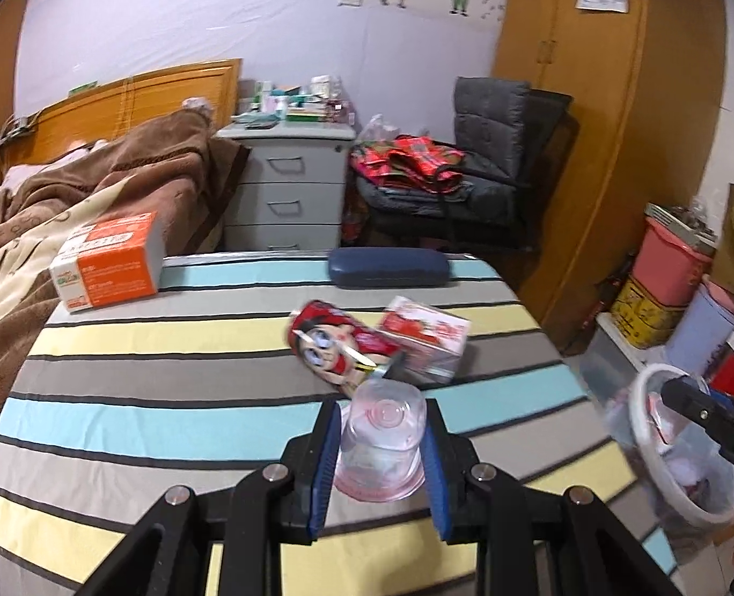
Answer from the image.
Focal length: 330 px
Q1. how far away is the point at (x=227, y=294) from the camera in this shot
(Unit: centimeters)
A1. That's 32.3 cm.

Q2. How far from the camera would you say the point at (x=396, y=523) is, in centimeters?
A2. That's 16.4 cm.

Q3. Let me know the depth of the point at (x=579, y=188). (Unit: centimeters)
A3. It's about 73.9 cm away.

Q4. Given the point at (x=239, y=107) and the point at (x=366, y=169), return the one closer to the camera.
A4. The point at (x=366, y=169), it seems.

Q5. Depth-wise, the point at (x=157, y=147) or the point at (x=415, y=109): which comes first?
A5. Should be the point at (x=157, y=147).

